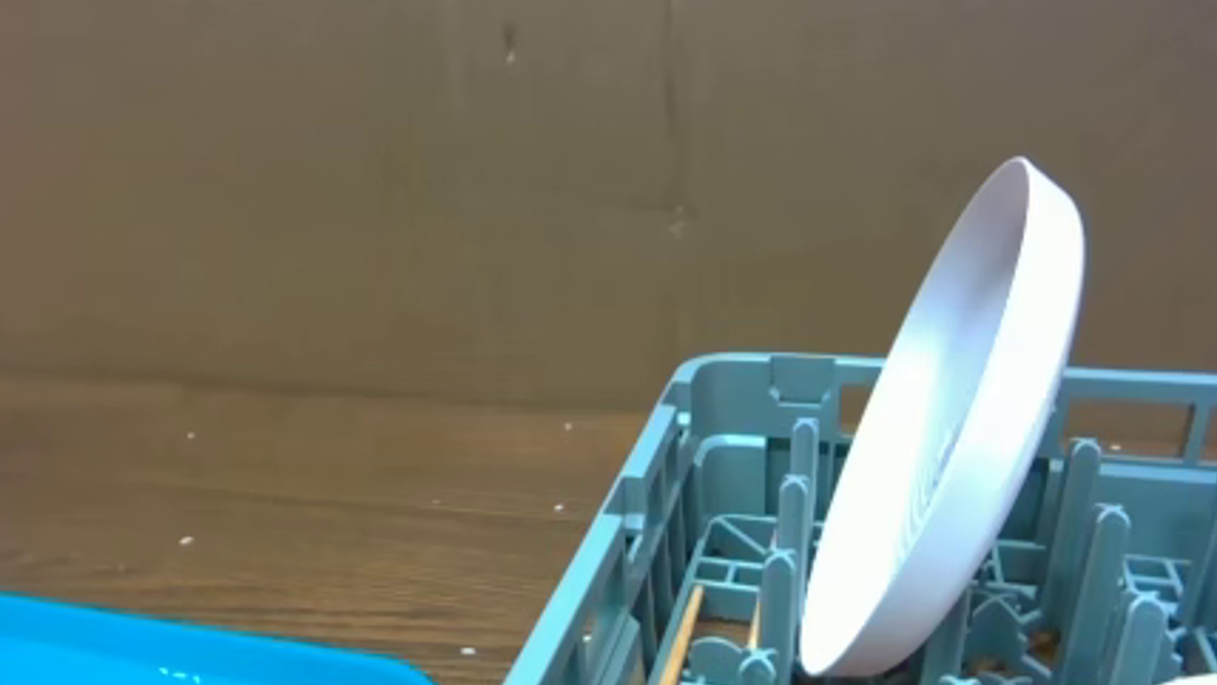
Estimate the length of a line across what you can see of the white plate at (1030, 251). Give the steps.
Real size ≈ 15.2 cm
Edges: (844, 672), (1056, 188)
Apparent size = √((1056 - 844)² + (672 - 188)²) = 528 px
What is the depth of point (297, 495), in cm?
56.7
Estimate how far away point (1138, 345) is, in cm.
52.6
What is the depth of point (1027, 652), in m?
0.376
